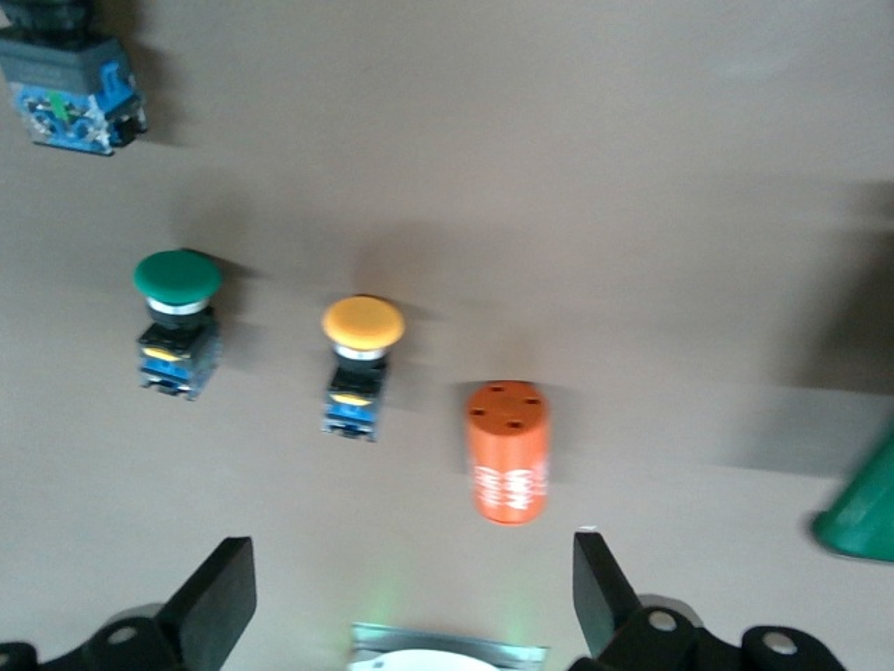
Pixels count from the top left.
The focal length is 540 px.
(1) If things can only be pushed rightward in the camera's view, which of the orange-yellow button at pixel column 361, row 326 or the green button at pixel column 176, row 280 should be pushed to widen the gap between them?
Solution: the orange-yellow button
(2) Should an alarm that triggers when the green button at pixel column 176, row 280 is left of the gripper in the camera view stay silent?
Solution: no
